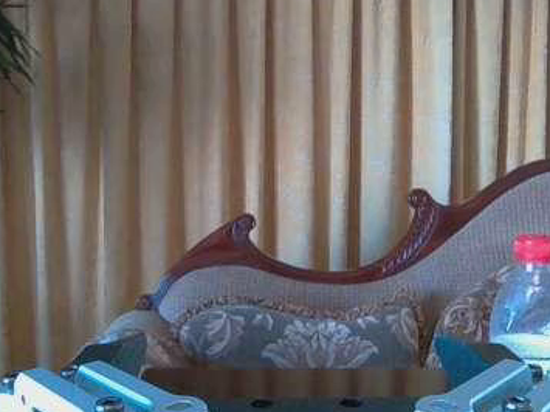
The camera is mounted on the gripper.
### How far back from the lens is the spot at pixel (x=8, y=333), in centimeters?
246.8 cm

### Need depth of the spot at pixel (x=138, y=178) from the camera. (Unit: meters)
2.484 m

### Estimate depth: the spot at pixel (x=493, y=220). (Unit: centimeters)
194.7 cm

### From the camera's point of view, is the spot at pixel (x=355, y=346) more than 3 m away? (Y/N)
N

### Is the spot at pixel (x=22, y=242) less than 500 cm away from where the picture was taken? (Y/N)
Y

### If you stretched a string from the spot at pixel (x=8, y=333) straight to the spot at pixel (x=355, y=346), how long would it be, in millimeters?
1528 mm

